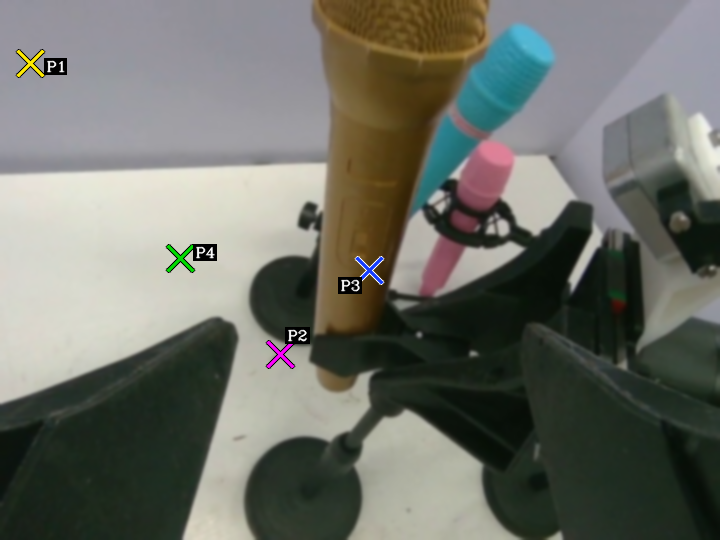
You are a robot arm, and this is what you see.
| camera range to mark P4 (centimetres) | 57.0 |
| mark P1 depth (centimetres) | 48.3 |
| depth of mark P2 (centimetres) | 54.3 |
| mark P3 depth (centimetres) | 19.8 |
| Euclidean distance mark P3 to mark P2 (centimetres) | 36.9 |
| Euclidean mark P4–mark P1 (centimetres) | 23.0 |
